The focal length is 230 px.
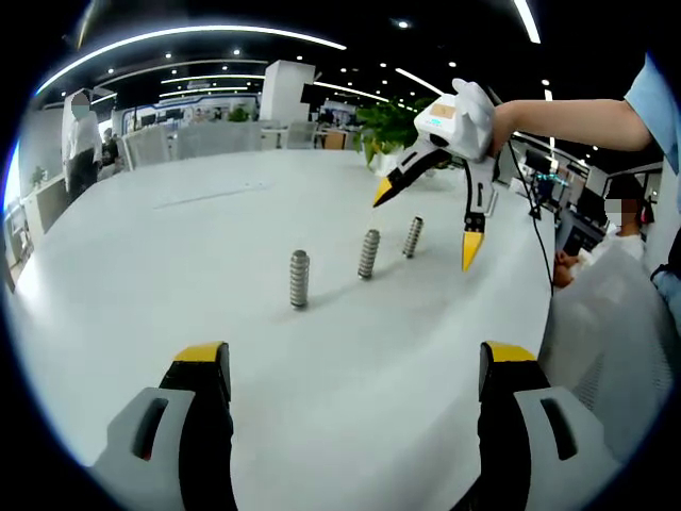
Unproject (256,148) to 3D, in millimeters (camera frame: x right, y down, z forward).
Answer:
(-456, -496, 968)

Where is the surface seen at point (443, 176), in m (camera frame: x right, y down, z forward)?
(0.492, -0.384, 1.071)

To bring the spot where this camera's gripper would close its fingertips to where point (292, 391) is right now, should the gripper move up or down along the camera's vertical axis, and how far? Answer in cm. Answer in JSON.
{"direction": "down", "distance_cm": 4.1}

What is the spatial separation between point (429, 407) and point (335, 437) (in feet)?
0.236

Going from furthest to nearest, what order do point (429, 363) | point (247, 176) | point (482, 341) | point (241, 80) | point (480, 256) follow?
point (241, 80) > point (247, 176) > point (480, 256) > point (482, 341) > point (429, 363)

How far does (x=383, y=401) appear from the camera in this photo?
0.439ft

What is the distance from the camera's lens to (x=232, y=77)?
12.559ft

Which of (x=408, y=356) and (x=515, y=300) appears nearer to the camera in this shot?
(x=408, y=356)

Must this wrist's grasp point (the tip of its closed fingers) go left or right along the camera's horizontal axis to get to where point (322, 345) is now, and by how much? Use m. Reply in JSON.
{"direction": "left", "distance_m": 0.025}

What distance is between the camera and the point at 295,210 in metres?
0.395

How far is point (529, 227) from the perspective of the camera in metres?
0.605

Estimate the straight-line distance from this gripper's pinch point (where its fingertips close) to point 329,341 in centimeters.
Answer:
6.8

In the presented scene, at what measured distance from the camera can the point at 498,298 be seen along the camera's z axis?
0.253 metres

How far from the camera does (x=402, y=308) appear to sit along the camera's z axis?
8.81 inches

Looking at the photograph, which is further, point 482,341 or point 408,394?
point 482,341

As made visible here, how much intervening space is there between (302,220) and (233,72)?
20.121ft

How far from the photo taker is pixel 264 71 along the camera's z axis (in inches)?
158.79

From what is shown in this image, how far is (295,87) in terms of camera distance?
3.959 meters

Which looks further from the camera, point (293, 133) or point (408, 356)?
point (293, 133)

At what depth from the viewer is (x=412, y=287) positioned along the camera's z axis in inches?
10.02

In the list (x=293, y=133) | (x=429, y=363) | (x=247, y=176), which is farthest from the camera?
(x=293, y=133)

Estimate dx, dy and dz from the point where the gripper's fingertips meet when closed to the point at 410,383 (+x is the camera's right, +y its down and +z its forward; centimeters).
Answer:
(4.4, 4.6, 3.3)

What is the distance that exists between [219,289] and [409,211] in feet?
1.322

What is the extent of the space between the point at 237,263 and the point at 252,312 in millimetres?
81

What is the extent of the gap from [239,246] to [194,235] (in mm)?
86

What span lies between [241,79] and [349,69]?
2750mm

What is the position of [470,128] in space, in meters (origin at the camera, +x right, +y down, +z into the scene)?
(0.115, -0.115, 0.169)
